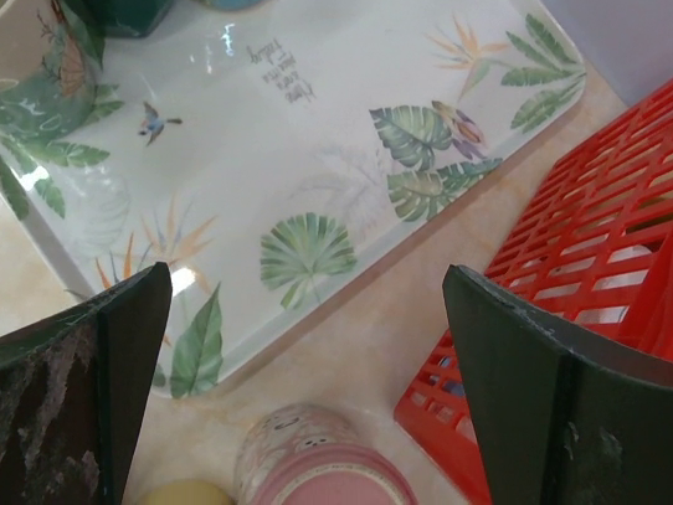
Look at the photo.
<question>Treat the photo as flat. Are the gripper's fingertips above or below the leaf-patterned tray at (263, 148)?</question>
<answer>Below</answer>
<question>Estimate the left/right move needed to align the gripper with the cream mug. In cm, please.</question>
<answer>Left 14.8 cm</answer>
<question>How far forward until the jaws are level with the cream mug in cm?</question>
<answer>12.6 cm</answer>
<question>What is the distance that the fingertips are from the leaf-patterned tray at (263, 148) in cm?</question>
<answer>22.9 cm</answer>
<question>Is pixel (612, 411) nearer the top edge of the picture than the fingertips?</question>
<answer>No</answer>
